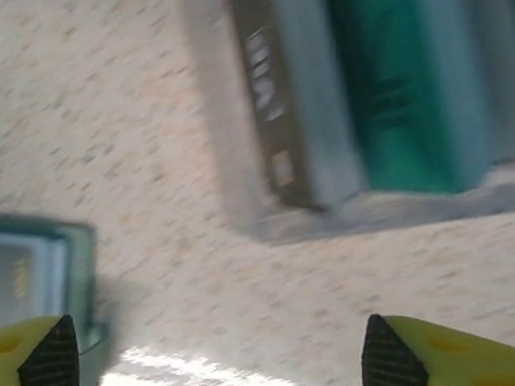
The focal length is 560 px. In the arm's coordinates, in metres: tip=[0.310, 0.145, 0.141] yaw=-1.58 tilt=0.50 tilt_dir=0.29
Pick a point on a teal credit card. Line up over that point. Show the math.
Teal credit card: pixel (404, 59)
Going straight down, the gripper lands at: (271, 226)
Gap right in the picture: about 0.042 m
Gap up in the picture: about 0.057 m
Picture right, in the arm's axes = (cos(yaw), sin(yaw)) = (cos(-1.58), sin(-1.58)) = (-0.009, -1.000)
Picture up, in the arm's axes = (-sin(yaw), cos(yaw)) = (1.000, -0.009)
Move = gap right * picture right + gap up * picture up = 0.042 * (-0.009, -1.000) + 0.057 * (1.000, -0.009) = (0.057, -0.043) m
Goal = tip + move = (0.310, 0.145) + (0.057, -0.043) = (0.367, 0.102) m
Length of the move = sqrt(0.057^2 + (-0.043)^2) = 0.071 m
Lined up to begin with (within 0.02 m)? 0.071 >= 0.02, so no
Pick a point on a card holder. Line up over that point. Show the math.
Card holder: pixel (76, 266)
Going straight down, the gripper lands at: (271, 226)
Gap right in the picture: about -0.081 m
Gap up in the picture: about -0.018 m
Picture right, in the arm's axes = (cos(yaw), sin(yaw)) = (cos(-1.58), sin(-1.58)) = (-0.009, -1.000)
Picture up, in the arm's axes = (-sin(yaw), cos(yaw)) = (1.000, -0.009)
Move = gap right * picture right + gap up * picture up = -0.081 * (-0.009, -1.000) + (-0.018) * (1.000, -0.009) = (-0.017, 0.081) m
Goal = tip + move = (0.310, 0.145) + (-0.017, 0.081) = (0.293, 0.226) m
Length of the move = sqrt((-0.017)^2 + 0.081^2) = 0.083 m
Lined up to begin with (within 0.02 m)? 0.083 >= 0.02, so no
